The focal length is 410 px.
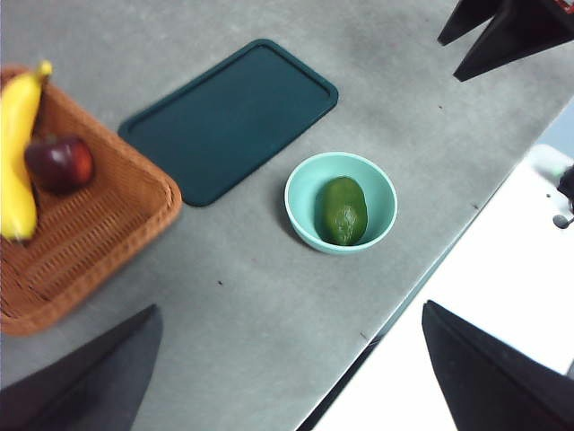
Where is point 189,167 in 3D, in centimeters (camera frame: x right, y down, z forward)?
(-12.7, -5.9, 49.9)

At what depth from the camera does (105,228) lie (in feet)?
1.466

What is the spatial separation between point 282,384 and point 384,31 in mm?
544

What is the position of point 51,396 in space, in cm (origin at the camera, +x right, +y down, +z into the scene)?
(-4.5, 3.4, 7.6)

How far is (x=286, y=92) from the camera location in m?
0.572

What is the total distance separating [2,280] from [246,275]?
0.790ft

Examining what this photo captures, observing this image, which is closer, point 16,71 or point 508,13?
point 508,13

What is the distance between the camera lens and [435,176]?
1.723 feet

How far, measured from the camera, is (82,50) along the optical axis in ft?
1.919

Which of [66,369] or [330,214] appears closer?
[66,369]

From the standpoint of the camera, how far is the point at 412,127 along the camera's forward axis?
56.1 centimetres

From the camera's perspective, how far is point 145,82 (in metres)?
0.565

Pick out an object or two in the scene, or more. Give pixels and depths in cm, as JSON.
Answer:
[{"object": "dark flat tray", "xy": [228, 118], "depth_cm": 54.2}, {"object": "bowl", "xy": [308, 185], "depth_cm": 47.0}]

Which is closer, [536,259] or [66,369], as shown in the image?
[66,369]

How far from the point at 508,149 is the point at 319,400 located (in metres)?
0.410

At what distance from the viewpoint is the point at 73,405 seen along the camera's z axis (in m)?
0.081

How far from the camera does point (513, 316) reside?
44.3 centimetres

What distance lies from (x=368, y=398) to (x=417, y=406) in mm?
48
